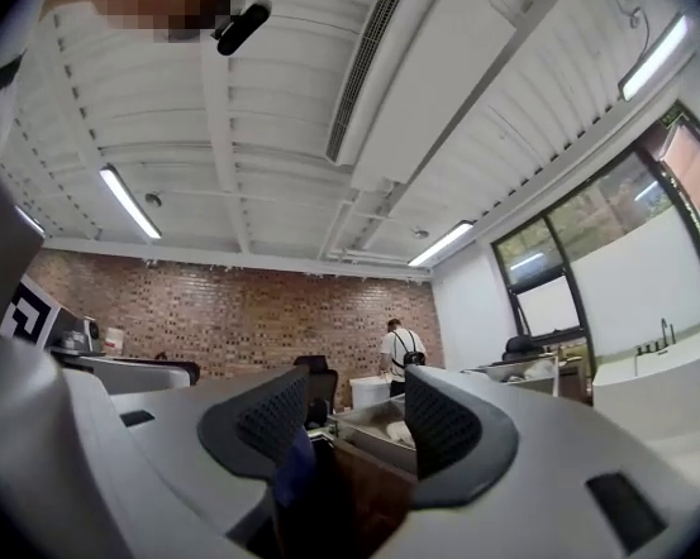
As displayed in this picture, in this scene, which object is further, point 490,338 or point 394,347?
point 490,338

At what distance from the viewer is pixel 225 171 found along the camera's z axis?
58.31 inches

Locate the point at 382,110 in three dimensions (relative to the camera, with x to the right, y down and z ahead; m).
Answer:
(0.200, -1.071, 0.948)

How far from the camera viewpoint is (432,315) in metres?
3.58

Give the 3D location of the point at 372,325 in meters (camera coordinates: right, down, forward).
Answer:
(0.374, 0.770, 3.119)

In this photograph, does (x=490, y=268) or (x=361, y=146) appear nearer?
(x=361, y=146)

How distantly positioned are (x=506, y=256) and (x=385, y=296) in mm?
2171

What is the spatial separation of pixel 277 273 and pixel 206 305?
1149mm

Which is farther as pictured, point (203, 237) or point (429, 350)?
point (429, 350)

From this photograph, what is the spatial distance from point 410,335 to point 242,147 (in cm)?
271.7

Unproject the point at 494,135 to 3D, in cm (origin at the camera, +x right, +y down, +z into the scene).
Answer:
(139.2, -137.9, 127.9)

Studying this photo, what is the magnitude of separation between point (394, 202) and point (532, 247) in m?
2.19

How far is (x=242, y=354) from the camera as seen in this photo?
7.749ft

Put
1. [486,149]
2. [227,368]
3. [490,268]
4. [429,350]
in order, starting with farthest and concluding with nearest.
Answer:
[429,350] → [490,268] → [227,368] → [486,149]

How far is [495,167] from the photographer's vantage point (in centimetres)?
163.6

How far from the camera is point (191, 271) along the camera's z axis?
2441 millimetres

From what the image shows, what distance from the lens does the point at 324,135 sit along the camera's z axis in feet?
4.60

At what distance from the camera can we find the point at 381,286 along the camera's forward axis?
343.2 cm

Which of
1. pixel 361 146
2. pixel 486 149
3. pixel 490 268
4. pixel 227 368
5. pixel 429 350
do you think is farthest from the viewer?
pixel 429 350

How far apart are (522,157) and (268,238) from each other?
11.688ft

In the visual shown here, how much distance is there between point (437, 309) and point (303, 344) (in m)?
2.63

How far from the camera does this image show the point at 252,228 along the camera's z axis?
8.379ft

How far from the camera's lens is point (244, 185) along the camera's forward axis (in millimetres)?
1841
